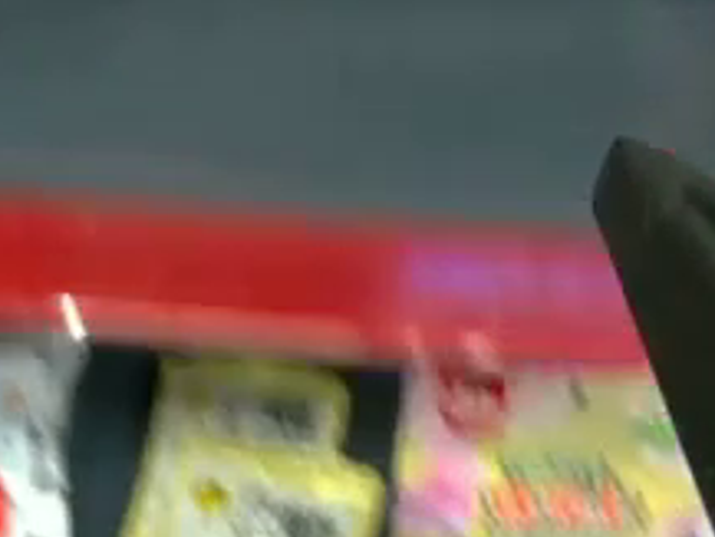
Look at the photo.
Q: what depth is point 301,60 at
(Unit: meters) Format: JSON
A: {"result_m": 0.404}
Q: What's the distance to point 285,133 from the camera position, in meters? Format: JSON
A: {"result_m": 0.368}
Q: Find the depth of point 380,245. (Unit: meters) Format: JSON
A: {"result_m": 0.339}
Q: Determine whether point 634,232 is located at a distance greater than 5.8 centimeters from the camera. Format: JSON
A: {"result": true}
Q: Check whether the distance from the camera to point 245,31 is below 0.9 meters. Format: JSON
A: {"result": true}
